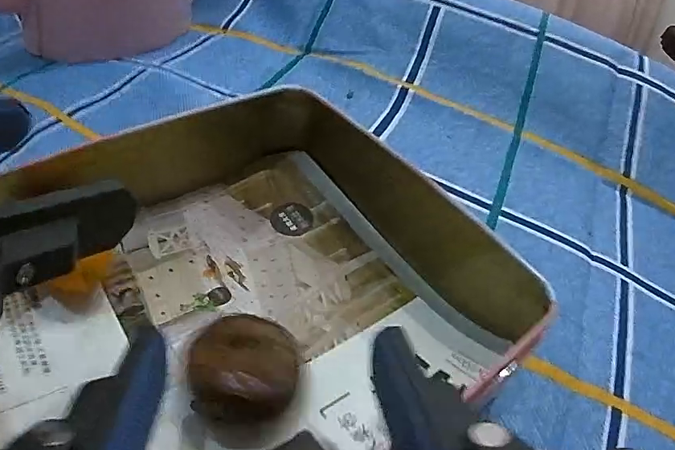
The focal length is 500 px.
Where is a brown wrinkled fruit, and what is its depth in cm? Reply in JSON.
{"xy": [244, 362], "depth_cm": 13.8}
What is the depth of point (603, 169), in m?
0.250
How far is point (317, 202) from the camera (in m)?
0.221
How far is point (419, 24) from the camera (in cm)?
31.5
